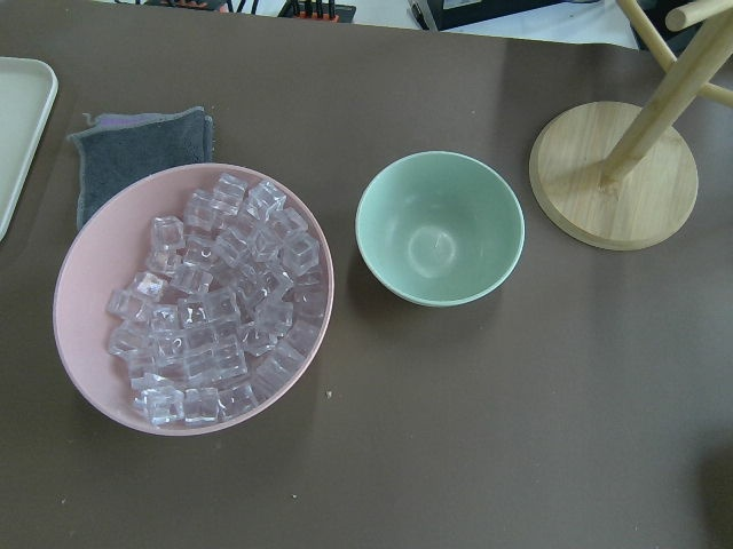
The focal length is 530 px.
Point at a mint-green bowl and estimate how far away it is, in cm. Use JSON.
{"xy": [439, 217], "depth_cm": 47.1}
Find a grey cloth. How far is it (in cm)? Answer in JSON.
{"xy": [126, 148], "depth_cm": 51.3}
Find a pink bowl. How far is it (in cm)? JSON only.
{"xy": [105, 256], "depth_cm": 41.2}
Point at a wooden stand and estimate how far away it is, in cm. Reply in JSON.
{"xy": [612, 166], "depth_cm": 46.6}
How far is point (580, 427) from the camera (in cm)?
42.5
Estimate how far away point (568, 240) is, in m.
0.477
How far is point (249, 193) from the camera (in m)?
0.392
